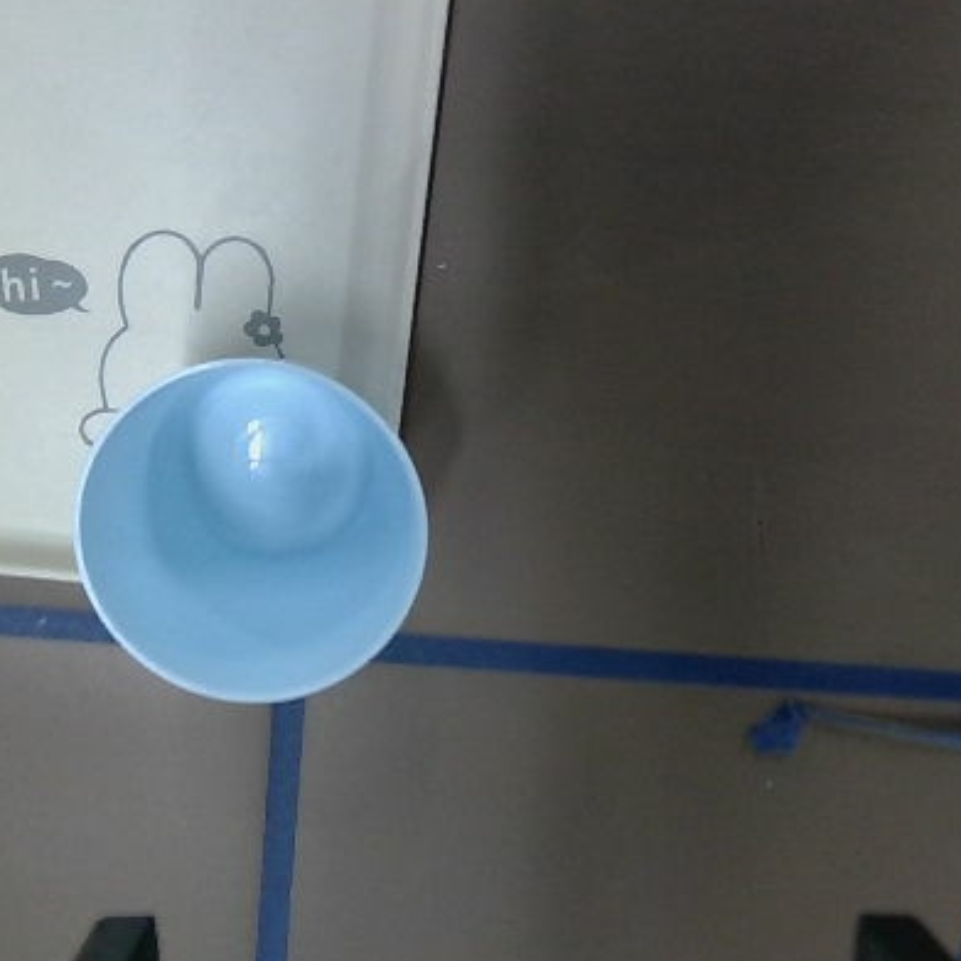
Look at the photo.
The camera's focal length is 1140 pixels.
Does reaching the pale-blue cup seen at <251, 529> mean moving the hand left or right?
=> Looks like left.
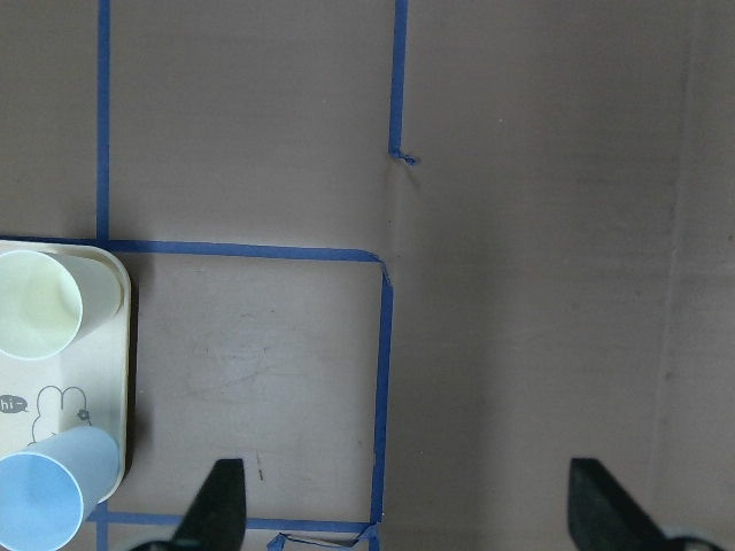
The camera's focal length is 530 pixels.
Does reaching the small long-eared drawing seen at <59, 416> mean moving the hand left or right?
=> Looks like left.
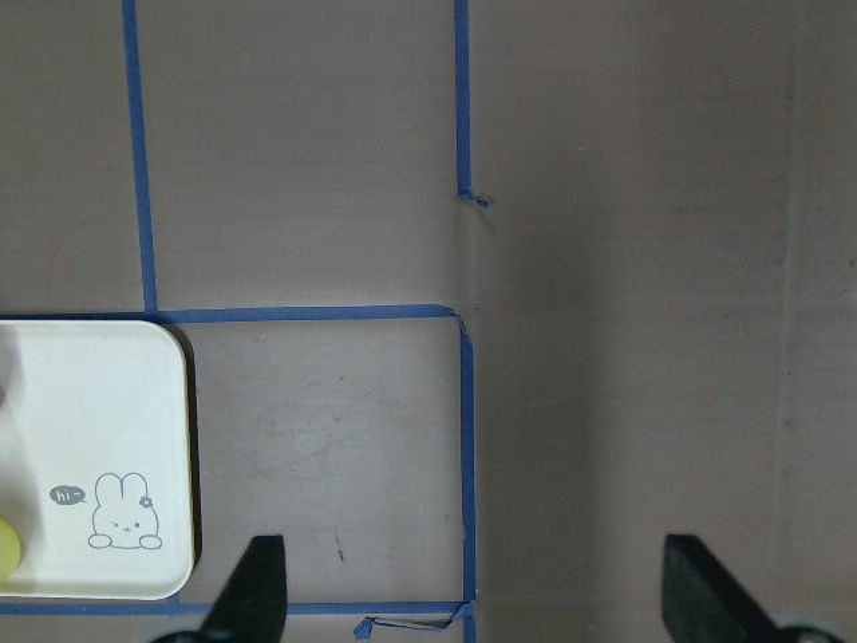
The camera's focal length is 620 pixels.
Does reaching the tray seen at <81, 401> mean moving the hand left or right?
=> Looks like left.
